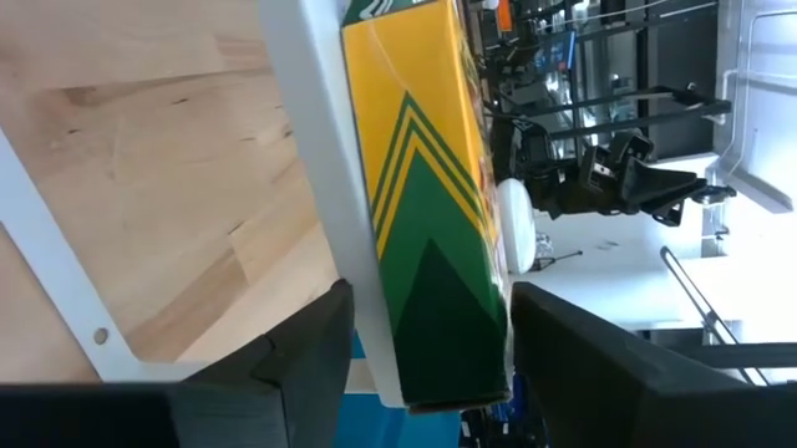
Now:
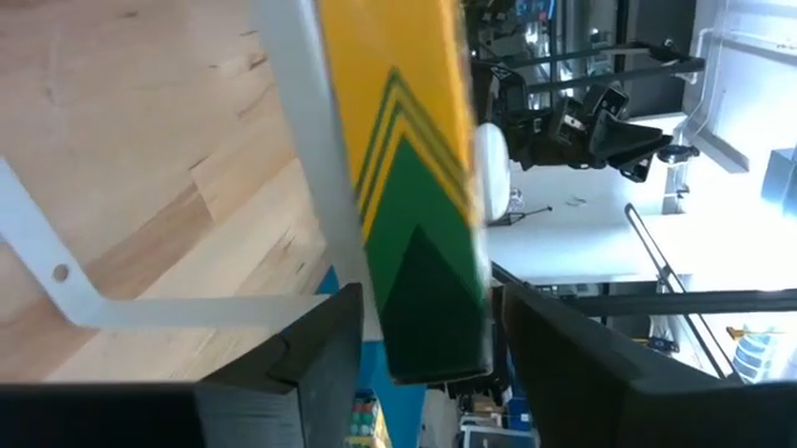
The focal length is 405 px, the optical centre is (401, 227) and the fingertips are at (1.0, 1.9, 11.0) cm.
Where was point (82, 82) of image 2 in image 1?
[139, 162]
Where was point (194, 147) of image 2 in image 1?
[232, 213]
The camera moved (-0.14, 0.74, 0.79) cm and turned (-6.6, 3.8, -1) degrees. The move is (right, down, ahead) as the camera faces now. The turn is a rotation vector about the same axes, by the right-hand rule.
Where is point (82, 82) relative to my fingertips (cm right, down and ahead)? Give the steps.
Match in image 1: (139, 162)
Lens distortion: small, but the parallax is too slight for a reliable depth
Depth by eye ≈ 17.5 cm
Right of the camera ≈ -14.0 cm
Down from the camera ≈ -6.4 cm
From the fingertips = (right, down, depth) - fingertips = (-14.0, -6.4, 17.5) - (1.0, 1.9, 11.0) = (-15.0, -8.3, 6.5) cm
If I closed now, would that point be between the fingertips? no
